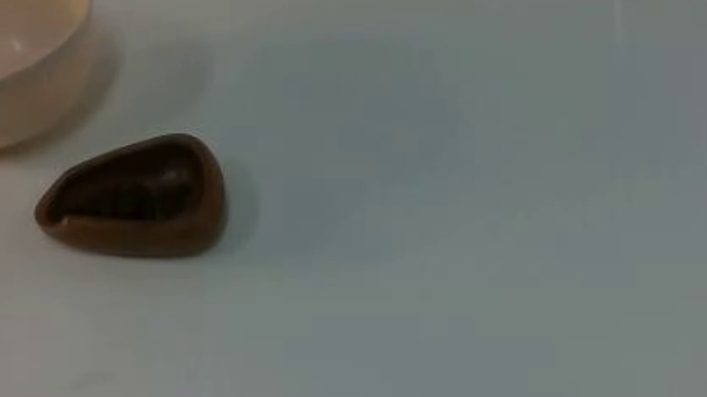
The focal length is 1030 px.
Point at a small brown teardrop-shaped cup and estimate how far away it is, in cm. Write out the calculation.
Location: (146, 198)
Edges: (44, 195), (224, 195)
Size in the image = 224 - 44 = 180 px
Real size ≈ 8.9 cm
Depth = focal length × real size / size in the image = 1030 × 8.9 / 180 = 50.9 cm
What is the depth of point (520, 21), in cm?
66.2
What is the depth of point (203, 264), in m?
0.529
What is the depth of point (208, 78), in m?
0.630
